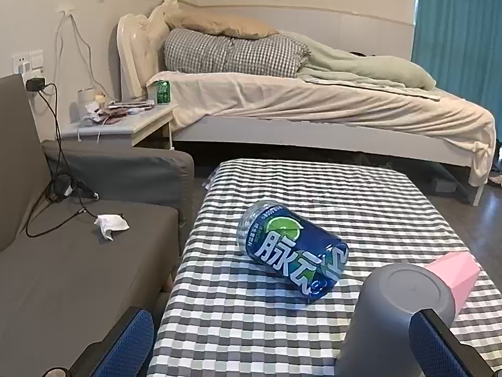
### Suppose a depth sensor read the grey round cup at 377,370 as exactly as far away as the blue drink bottle at 272,234, and the reading for the blue drink bottle at 272,234 was accurate. Was the reading for the grey round cup at 377,370 too low or too high?
[1] too high
[2] too low
1

### Of the blue drink bottle at 272,234 or the grey round cup at 377,370, which would a left-moving sweep hit last?
[1] the blue drink bottle
[2] the grey round cup
1

### If a person has spotted the blue drink bottle at 272,234, is looking rightward in the picture the right advice for finding the grey round cup at 377,370?
[1] no
[2] yes
2

### After mirroring the image left-to-right, which would appear higher, the grey round cup at 377,370 or the blue drink bottle at 272,234?
[1] the grey round cup
[2] the blue drink bottle
2

